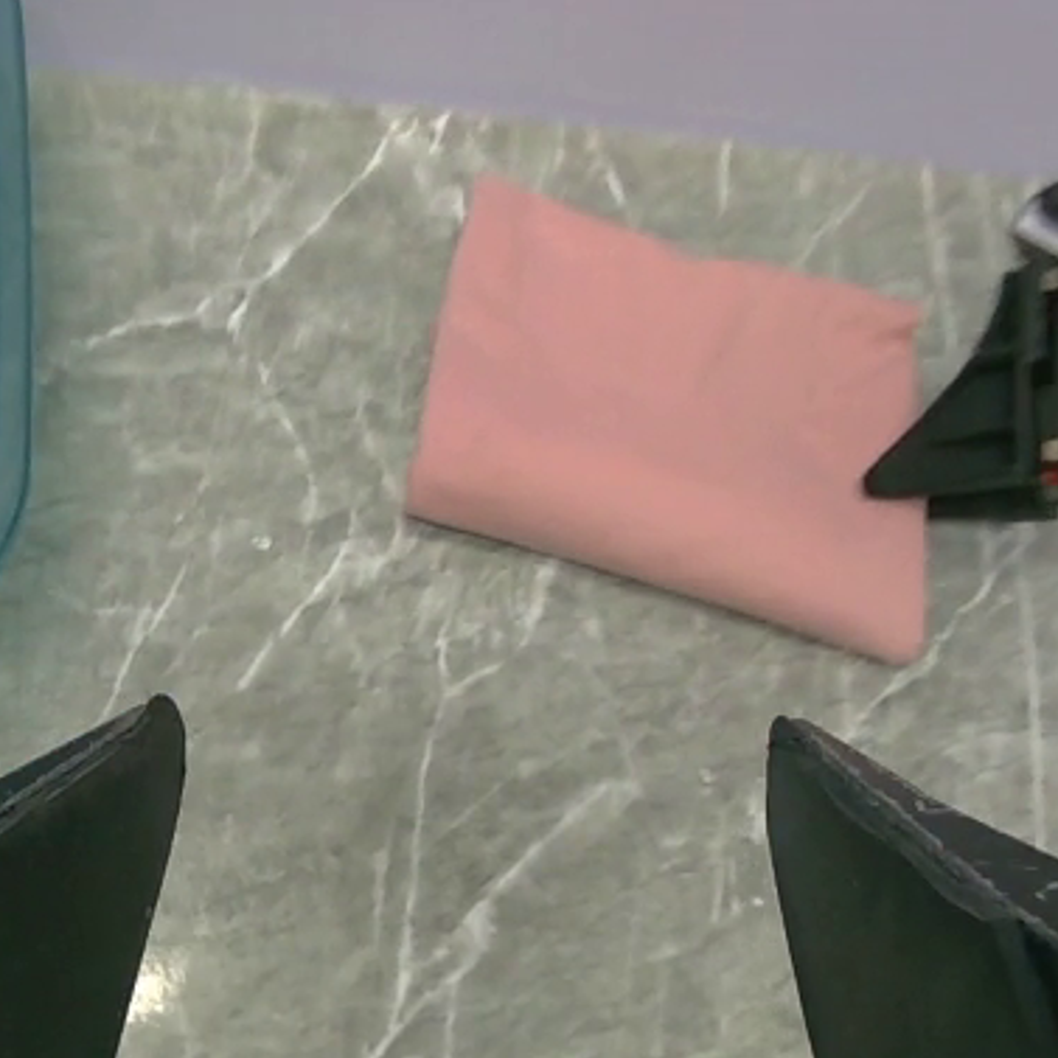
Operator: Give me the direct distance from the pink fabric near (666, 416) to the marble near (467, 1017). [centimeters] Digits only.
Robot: 28.3
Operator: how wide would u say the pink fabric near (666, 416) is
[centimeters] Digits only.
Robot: 22.2
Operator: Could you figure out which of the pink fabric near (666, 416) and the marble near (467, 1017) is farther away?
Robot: pink fabric
